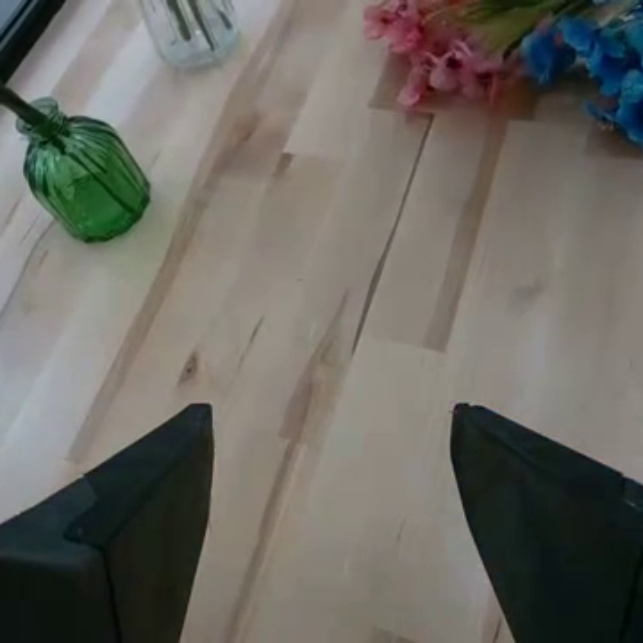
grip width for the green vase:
3.1 inches
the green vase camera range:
13.4 inches
